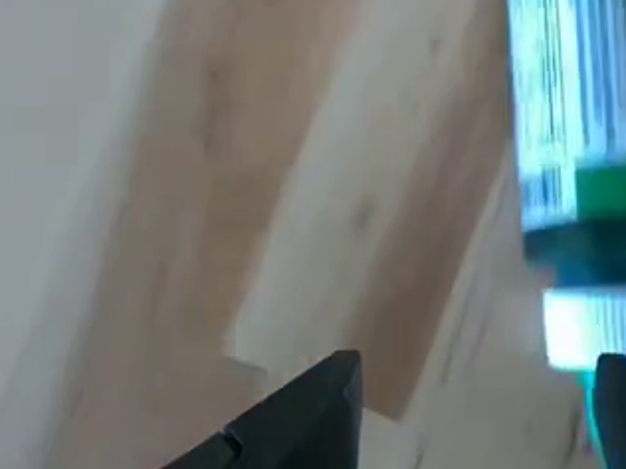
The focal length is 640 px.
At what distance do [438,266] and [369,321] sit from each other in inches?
0.81

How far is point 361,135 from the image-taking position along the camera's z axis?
0.504 ft

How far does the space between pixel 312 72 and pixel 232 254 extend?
0.05 meters

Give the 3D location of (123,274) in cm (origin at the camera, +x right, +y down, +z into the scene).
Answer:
(-4.3, 0.9, 15.9)

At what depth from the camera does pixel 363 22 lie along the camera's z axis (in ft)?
0.52

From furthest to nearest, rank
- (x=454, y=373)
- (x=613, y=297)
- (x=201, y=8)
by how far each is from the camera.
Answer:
(x=201, y=8), (x=454, y=373), (x=613, y=297)

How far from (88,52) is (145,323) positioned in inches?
2.61

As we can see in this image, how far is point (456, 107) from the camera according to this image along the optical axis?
5.94 inches

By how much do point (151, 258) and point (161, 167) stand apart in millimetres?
22

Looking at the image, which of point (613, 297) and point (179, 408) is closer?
point (613, 297)

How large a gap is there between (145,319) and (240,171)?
0.134 feet

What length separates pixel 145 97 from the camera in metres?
0.16

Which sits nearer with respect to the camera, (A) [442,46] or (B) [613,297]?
(B) [613,297]

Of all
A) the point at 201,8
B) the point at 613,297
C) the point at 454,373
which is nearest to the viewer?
the point at 613,297

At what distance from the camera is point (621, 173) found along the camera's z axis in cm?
11.3

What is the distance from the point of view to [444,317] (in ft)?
0.48

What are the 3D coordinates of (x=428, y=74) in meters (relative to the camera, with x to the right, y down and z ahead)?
(0.028, -0.038, 0.153)

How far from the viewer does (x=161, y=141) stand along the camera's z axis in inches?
6.35

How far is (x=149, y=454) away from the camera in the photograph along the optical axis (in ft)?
0.50

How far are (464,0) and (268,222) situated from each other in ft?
0.23

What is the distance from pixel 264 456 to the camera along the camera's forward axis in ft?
0.22

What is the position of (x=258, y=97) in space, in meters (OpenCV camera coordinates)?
(-0.012, -0.032, 0.159)
